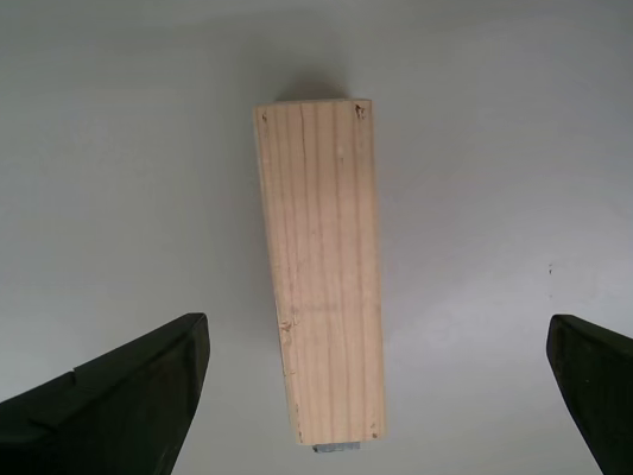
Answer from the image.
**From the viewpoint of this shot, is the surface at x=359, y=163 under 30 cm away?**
Yes.

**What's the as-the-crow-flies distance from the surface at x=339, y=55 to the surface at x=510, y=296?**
Around 13.6 cm.

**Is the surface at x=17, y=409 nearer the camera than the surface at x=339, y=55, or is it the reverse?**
The surface at x=17, y=409 is closest.

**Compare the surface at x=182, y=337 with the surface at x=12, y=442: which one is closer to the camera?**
The nearer one is the surface at x=12, y=442.

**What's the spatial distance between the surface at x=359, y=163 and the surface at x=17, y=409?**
It's about 10.6 cm.

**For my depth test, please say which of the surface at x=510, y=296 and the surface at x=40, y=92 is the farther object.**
My answer is the surface at x=510, y=296.

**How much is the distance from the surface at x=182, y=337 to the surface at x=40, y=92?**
15.4 cm or so.

